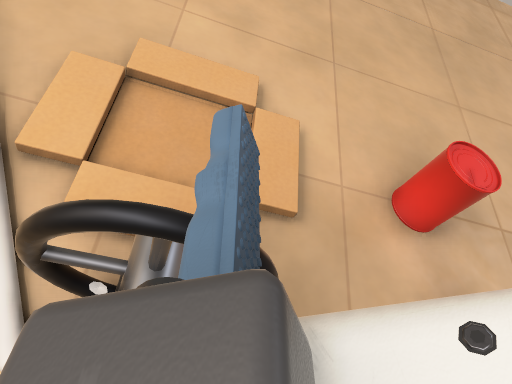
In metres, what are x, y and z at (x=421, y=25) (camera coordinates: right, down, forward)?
(0.358, -0.360, 0.769)

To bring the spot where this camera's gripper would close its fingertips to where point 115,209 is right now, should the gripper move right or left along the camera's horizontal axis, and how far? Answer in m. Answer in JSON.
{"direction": "left", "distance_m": 0.063}

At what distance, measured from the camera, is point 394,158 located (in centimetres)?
50.6

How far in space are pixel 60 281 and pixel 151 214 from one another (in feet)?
0.405

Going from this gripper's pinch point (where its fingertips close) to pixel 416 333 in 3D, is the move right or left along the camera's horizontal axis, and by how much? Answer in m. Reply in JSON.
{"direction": "right", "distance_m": 0.023}

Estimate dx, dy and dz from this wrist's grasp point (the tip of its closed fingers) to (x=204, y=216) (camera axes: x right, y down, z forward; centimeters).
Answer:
(-1.2, 3.1, -4.4)

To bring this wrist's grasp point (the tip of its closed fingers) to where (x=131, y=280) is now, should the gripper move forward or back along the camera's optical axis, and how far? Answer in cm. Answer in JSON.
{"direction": "forward", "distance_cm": 7.3}

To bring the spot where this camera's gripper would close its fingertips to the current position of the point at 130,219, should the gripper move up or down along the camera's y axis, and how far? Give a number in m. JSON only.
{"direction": "down", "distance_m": 0.037}

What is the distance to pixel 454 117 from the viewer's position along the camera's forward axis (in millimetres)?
614

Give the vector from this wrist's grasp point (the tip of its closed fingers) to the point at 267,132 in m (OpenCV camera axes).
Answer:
(0.015, -0.047, 0.294)

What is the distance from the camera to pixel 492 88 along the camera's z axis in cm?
71.8

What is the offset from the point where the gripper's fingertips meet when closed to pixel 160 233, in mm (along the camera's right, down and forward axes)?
(-43, 44, 29)

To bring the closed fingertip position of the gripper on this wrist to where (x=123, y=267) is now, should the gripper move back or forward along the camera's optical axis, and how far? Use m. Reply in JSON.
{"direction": "forward", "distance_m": 0.085}

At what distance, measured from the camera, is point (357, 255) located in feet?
1.303

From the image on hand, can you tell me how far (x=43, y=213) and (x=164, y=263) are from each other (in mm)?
69

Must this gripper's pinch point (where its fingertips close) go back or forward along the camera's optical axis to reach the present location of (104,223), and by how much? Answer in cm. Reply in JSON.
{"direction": "forward", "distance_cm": 2.7}

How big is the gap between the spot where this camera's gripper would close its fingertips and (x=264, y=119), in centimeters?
31.2

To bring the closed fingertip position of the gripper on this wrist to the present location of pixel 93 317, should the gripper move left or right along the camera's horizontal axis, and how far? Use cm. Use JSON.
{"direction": "left", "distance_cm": 1.6}

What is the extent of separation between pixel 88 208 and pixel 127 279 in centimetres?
6.5

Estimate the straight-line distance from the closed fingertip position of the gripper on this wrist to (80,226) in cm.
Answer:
9.4
